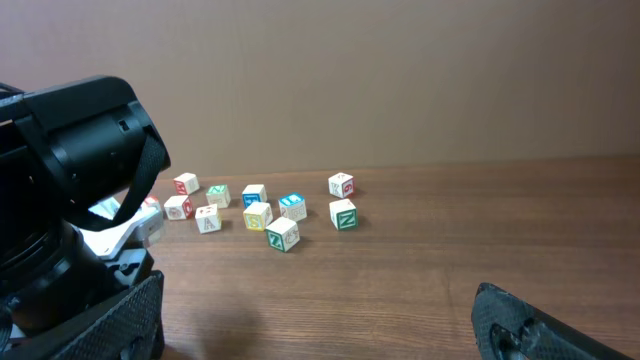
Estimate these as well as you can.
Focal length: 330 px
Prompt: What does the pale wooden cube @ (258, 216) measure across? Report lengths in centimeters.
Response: 4.1 cm

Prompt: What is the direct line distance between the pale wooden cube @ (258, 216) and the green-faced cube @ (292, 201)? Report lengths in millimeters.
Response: 53 mm

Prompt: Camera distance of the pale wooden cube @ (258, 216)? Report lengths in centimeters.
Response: 46.3 cm

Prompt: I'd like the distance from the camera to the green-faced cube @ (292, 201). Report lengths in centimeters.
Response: 47.6 cm

